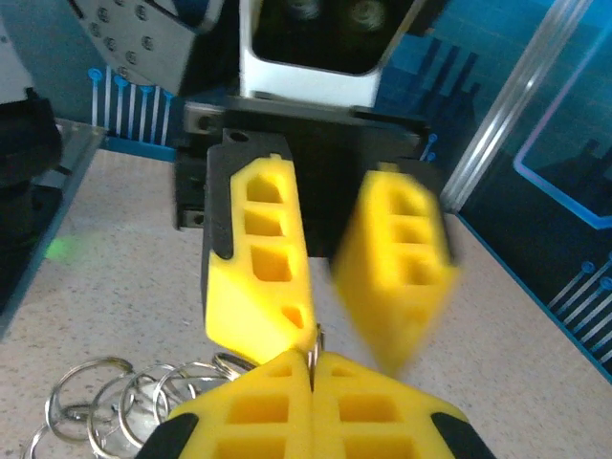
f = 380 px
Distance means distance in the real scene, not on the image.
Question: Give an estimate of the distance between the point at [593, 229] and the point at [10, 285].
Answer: 77.8 cm

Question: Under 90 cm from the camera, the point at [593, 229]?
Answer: yes

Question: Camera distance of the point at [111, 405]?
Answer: 27.8 cm

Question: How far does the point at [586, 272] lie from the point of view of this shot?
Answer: 59.9 cm

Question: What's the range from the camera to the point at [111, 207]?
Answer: 46.8 cm

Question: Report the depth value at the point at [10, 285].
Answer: 32.9 cm

